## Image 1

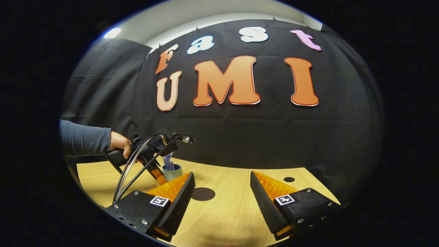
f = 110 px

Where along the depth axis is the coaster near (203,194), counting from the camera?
30.8 centimetres

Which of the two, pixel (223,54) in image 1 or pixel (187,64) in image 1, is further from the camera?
Pixel (187,64) in image 1

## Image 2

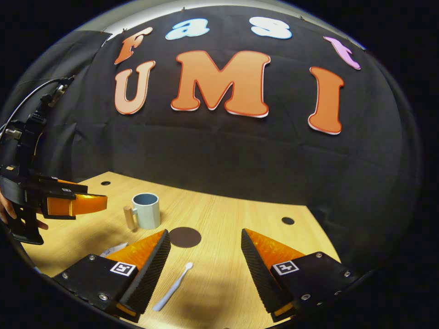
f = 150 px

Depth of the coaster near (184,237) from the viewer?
33.8 centimetres

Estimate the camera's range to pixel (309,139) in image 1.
38.8 centimetres

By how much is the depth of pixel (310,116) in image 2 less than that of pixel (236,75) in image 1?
7.2 centimetres

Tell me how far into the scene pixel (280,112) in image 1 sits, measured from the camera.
42.9 centimetres

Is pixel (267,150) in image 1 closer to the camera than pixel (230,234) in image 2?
No

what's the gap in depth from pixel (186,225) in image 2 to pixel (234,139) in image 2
12.2 centimetres

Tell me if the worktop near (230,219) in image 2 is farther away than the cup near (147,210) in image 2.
Yes

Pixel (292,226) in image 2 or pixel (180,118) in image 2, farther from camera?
Pixel (180,118) in image 2

